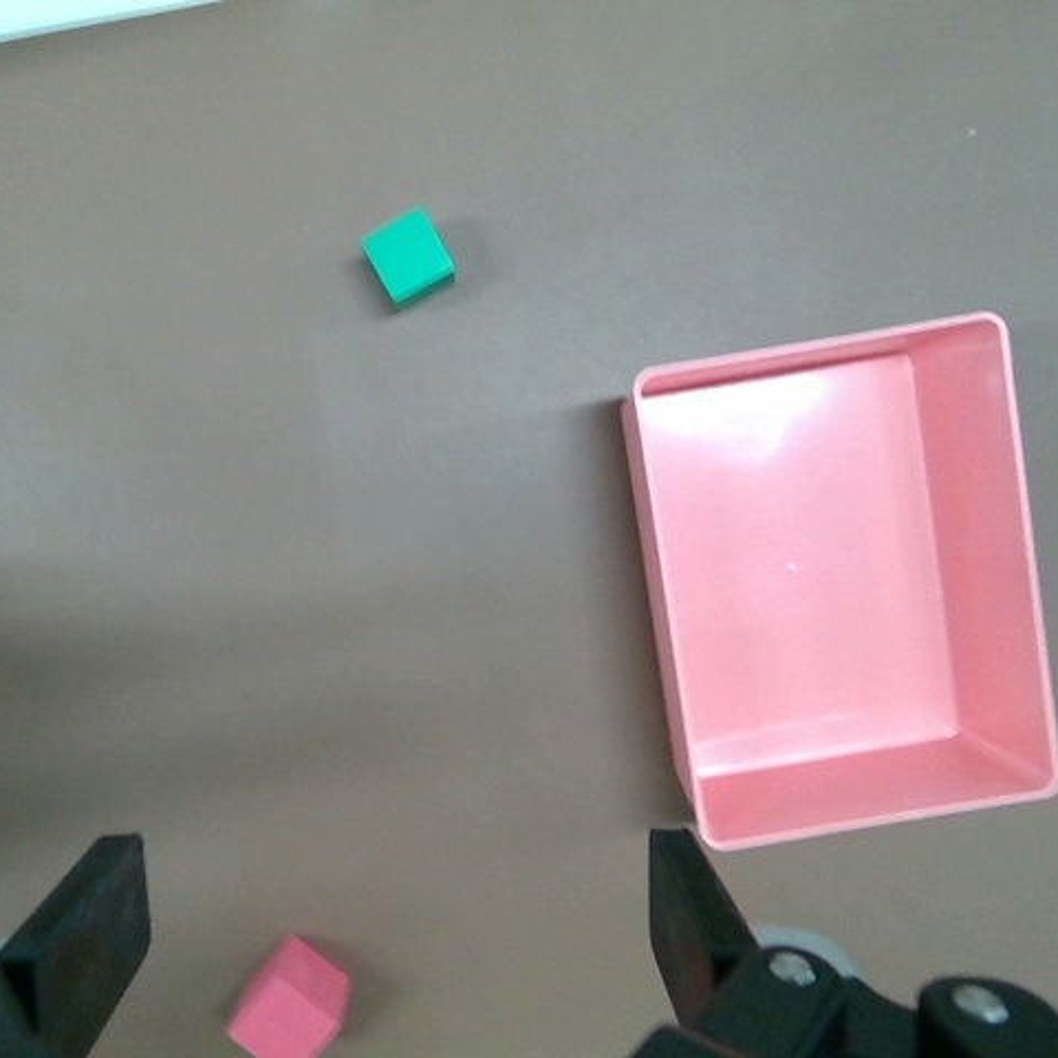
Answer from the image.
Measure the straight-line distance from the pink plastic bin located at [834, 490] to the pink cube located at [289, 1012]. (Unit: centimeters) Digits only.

56.1

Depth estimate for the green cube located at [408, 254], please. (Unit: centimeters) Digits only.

59.6

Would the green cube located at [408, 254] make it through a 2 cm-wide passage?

no

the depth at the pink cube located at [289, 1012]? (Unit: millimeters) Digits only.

617

